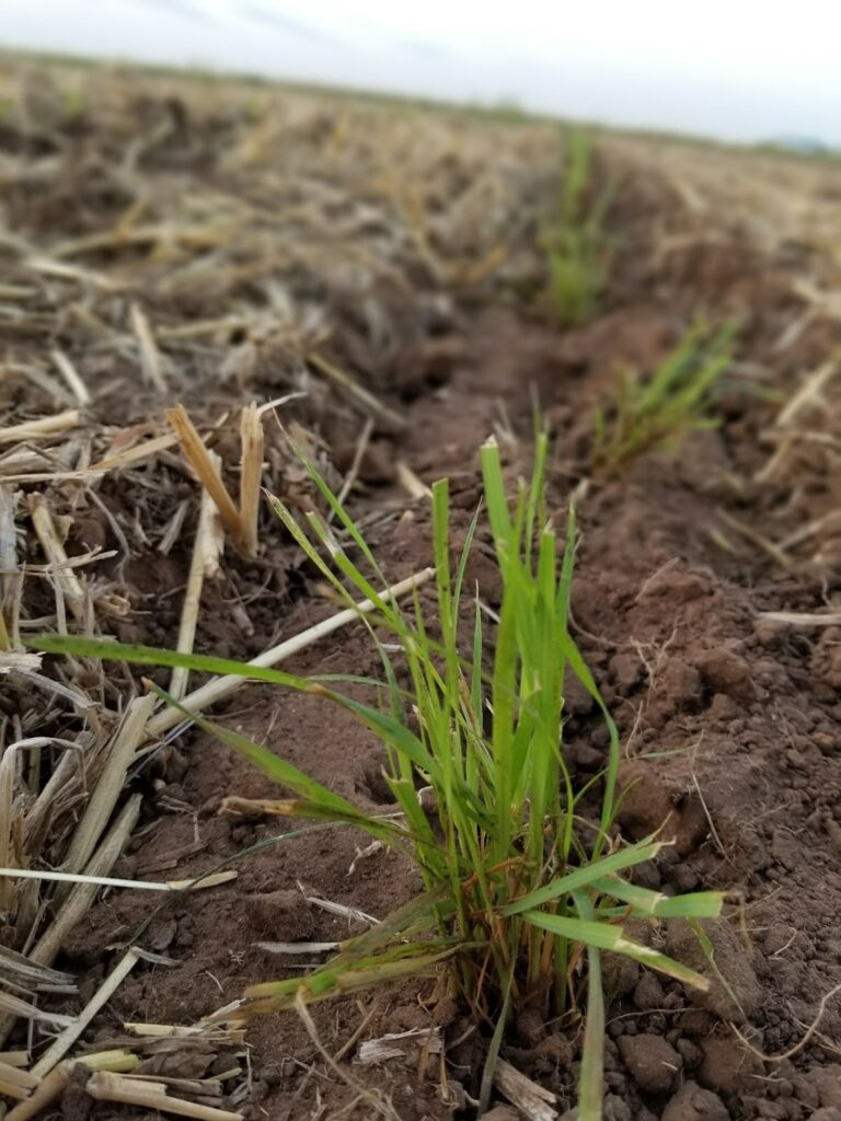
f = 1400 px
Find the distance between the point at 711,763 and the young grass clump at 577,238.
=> 84.4 centimeters
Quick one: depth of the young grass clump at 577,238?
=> 145.8 centimeters
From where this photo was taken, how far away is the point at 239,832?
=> 72.3 centimeters
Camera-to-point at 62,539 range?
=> 77.8 centimeters
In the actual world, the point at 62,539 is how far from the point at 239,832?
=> 19.3 centimeters
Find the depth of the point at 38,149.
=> 142.9 centimeters
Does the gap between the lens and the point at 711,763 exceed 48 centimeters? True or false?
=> true
